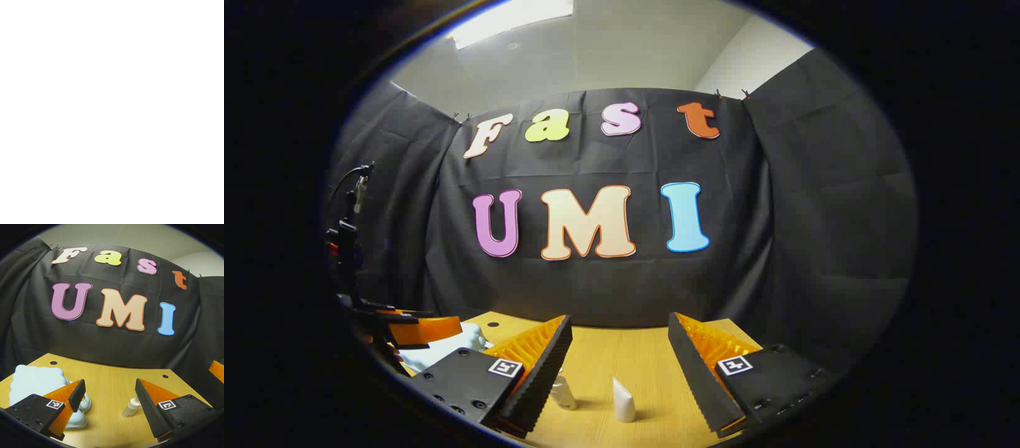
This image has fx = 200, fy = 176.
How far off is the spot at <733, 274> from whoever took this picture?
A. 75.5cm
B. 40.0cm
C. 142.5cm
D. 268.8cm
A

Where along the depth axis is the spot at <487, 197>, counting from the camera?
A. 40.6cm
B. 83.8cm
B

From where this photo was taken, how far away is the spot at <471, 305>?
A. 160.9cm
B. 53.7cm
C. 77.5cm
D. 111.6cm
C

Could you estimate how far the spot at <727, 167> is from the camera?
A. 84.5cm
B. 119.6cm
A

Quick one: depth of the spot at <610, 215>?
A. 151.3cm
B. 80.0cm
B

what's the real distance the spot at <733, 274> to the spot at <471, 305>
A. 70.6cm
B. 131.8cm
B

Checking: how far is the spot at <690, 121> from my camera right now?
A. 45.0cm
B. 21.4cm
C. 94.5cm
C

